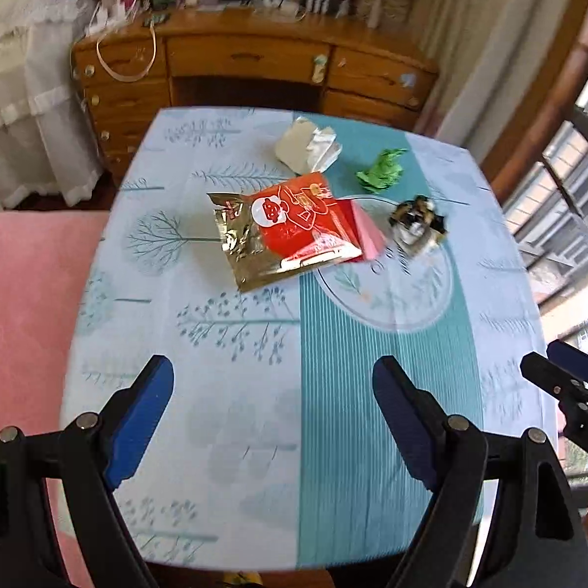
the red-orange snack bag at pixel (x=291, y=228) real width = 10.1 centimetres
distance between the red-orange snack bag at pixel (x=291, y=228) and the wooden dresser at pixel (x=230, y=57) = 73.5 centimetres
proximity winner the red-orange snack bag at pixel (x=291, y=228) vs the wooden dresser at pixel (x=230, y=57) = the red-orange snack bag
